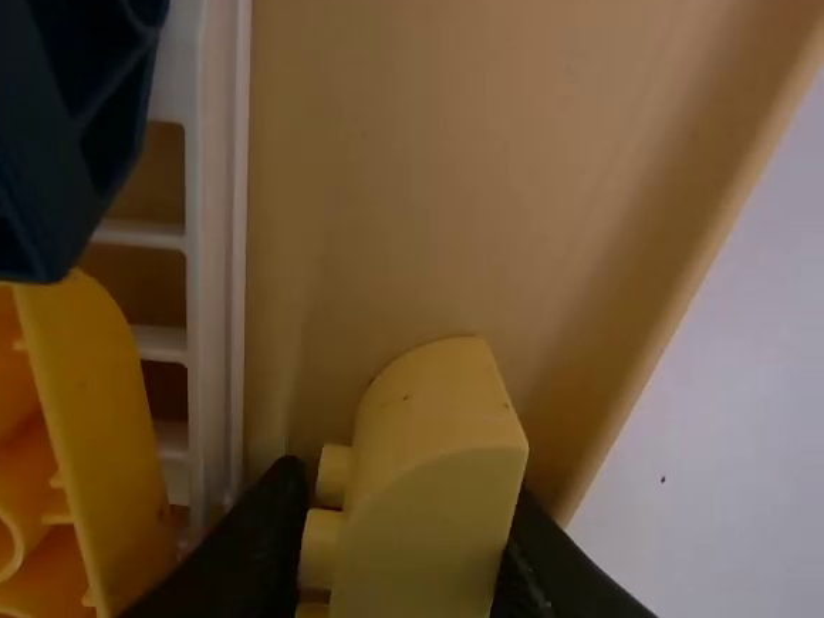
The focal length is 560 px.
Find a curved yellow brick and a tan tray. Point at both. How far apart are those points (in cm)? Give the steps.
Curved yellow brick: at (441, 476), depth ≈ 6.4 cm
Tan tray: at (441, 107), depth ≈ 7.9 cm
Difference in the image plane ≈ 4.8 cm
Depth difference = 7.9 − 6.4 = 1.5 cm
Distance = √(difference in the image plane² + depth difference²) = √(4.8² + 1.5²) = 5.0 cm
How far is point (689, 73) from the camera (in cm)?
7.7
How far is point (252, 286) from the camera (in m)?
0.088
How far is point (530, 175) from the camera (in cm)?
8.2
